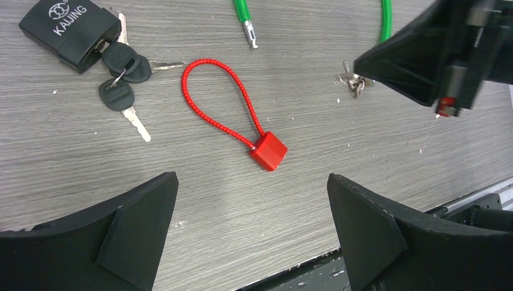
**Question:** Question for the scene: gripper goes 7 cm ahead in its facing direction — is the small key near (120, 56) still beyond it?
**Answer:** Yes.

**Question:** Question for the scene: gripper goes 20 cm ahead in its facing direction — is the black padlock near (68, 25) still beyond it?
**Answer:** No.

**Question:** teleop check: sideways distance from claw to the small key near (120, 56)? Tell me briefly.
**Answer:** 11.5 cm to the left, approximately.

**Question:** Which way must you shift to be aligned with the black padlock near (68, 25): left or right? Tell me briefly.
**Answer:** Going by the photo, left.

